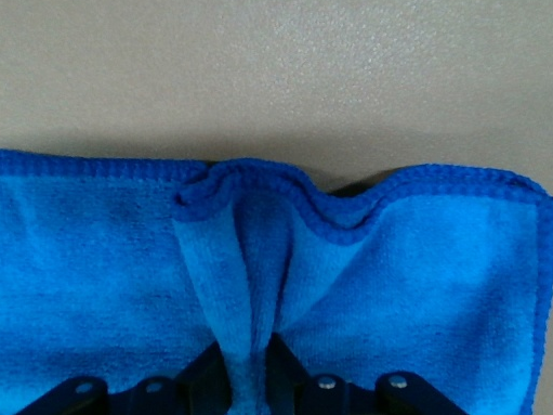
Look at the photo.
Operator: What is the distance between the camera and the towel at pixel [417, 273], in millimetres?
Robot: 138
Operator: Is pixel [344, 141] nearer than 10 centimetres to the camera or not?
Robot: no
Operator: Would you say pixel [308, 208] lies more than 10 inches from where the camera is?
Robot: no
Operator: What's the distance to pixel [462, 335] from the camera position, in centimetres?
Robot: 14.4
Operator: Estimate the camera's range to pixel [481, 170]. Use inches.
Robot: 5.3
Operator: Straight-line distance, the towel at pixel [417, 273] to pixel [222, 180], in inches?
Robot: 2.8
